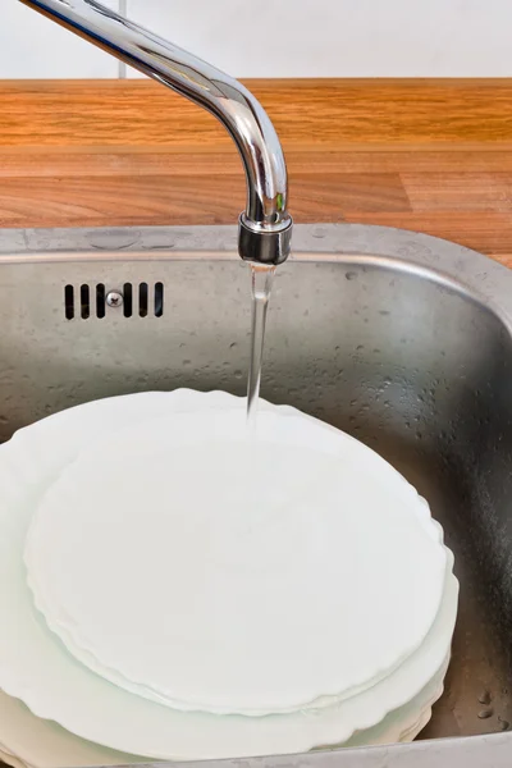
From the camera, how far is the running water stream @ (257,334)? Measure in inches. I'd estimate 35.5 inches.
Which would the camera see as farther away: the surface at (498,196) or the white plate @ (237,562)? The surface at (498,196), by depth.
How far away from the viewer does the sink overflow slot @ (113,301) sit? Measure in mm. Depth: 1052 millimetres.
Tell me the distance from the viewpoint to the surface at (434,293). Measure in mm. The depth is 1055 millimetres.
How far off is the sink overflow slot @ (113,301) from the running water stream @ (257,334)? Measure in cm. My estimate is 17.9 centimetres.
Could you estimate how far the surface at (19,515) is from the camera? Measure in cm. Estimated at 94.4 centimetres.
